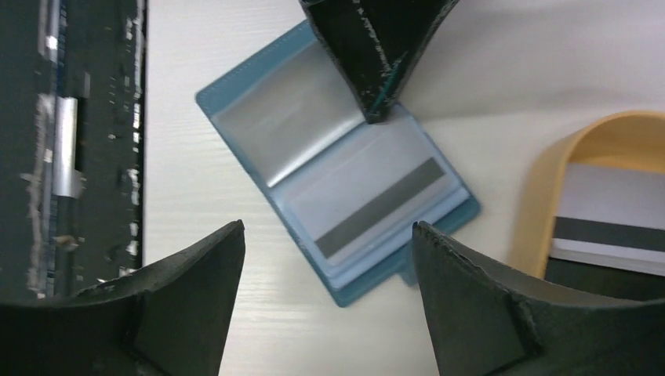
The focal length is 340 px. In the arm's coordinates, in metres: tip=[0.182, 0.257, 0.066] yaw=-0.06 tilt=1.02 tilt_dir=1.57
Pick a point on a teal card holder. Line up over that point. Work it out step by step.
Teal card holder: pixel (354, 179)
Spot straight below the gripper: (336, 228)
Gap right in the picture ~ 0.011 m
Gap up in the picture ~ 0.029 m
Picture right, in the arm's axes = (cos(yaw), sin(yaw)) = (cos(-0.06), sin(-0.06)) = (0.998, -0.060)
Picture up, in the arm's axes = (-sin(yaw), cos(yaw)) = (0.060, 0.998)
Move = gap right * picture right + gap up * picture up = 0.011 * (0.998, -0.060) + 0.029 * (0.060, 0.998) = (0.013, 0.028) m
Goal = tip + move = (0.182, 0.257) + (0.013, 0.028) = (0.195, 0.285) m
Distance to move = sqrt(0.013**2 + 0.028**2) = 0.031 m
Lined up already (within 0.02 m)? 0.031 >= 0.02, so no
